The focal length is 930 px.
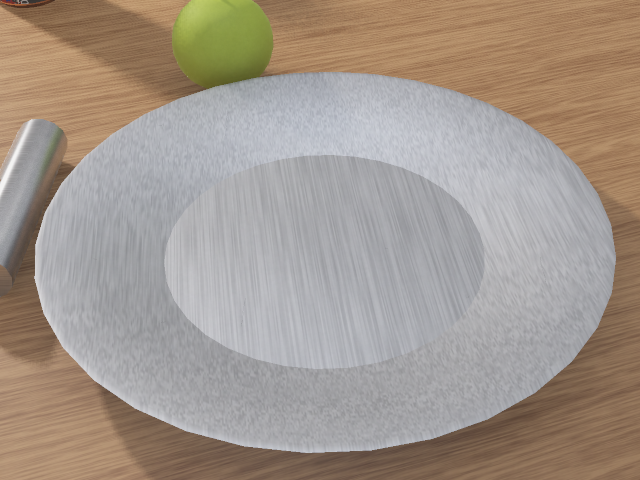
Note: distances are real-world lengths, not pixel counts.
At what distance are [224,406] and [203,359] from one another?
3.5cm

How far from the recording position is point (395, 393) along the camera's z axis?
0.371 m

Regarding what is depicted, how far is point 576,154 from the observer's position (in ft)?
1.679

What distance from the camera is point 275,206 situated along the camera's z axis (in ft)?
1.556

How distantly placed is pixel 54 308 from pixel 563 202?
0.243 m

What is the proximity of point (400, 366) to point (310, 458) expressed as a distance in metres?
0.056

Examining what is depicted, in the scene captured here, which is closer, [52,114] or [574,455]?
[574,455]

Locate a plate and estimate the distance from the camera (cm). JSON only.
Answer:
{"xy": [325, 262], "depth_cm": 44.2}

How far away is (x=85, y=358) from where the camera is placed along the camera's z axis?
1.224 ft

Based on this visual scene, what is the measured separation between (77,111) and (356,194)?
18.5 centimetres

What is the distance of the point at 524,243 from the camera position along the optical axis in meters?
0.442

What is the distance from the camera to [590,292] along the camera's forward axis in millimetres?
400

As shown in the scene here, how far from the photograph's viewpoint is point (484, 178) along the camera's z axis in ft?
1.577

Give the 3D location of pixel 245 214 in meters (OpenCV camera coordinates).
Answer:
(-0.038, -0.013, 0.470)

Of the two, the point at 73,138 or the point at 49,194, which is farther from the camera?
the point at 73,138

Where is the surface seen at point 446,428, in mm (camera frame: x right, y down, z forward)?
(47, 70, 344)

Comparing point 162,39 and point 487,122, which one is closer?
point 487,122

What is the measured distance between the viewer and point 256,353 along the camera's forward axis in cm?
39.8
